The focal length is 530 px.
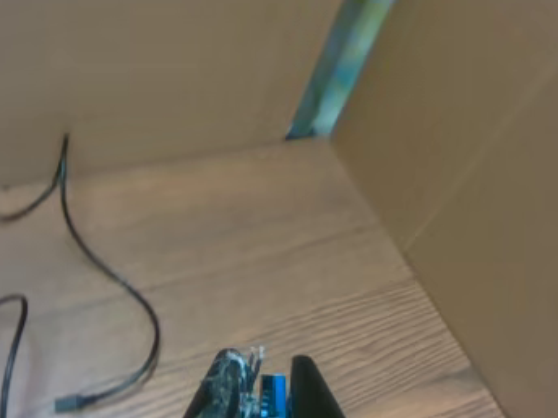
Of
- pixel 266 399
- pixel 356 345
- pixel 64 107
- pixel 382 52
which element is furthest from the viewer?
pixel 382 52

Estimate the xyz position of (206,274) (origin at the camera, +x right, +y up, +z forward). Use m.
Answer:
(-0.082, -0.074, 0.602)

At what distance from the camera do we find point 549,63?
0.46 m

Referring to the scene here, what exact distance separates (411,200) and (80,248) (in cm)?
39.6

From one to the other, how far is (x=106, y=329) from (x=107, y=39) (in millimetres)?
289

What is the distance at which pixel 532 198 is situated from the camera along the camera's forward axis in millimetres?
505

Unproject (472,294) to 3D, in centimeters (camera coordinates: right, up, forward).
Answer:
(22.0, -9.6, 60.0)

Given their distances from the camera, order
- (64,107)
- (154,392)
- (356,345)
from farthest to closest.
(356,345), (64,107), (154,392)

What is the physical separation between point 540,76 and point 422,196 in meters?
0.21

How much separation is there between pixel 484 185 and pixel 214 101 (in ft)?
1.06

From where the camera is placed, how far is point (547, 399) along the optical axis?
21.20 inches

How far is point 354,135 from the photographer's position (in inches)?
28.97

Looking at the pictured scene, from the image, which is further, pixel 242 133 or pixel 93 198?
pixel 242 133

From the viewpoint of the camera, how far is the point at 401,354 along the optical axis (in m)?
0.60

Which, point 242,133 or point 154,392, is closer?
point 154,392

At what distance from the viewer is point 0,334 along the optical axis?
507 millimetres

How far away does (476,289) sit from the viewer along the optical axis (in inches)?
23.45

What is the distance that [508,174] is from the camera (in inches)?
20.61

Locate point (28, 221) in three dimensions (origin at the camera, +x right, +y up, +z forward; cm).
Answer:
(-27.9, -1.3, 58.6)

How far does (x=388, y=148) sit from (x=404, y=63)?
110 mm

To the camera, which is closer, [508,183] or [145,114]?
[508,183]

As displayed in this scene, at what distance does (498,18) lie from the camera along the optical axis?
1.629ft

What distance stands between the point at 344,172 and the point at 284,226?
141 mm
